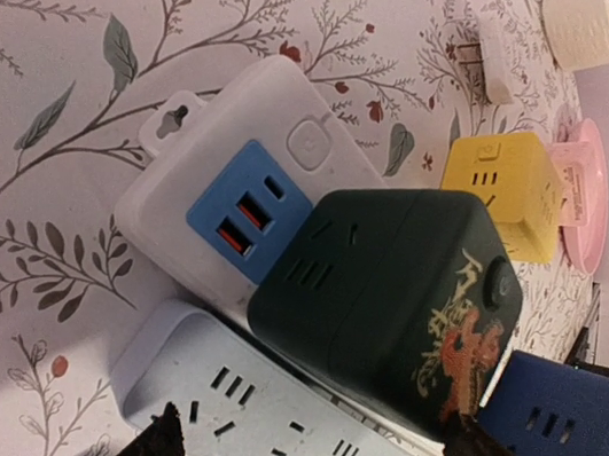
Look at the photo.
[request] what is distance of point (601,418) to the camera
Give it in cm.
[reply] 8.5 centimeters
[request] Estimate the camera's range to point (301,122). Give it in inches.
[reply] 5.0 inches
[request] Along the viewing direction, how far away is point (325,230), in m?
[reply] 0.114 meters
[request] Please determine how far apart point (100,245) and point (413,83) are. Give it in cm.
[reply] 18.3 centimeters
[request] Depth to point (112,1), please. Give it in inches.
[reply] 4.5 inches
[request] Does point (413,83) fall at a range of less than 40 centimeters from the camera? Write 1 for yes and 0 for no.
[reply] 1
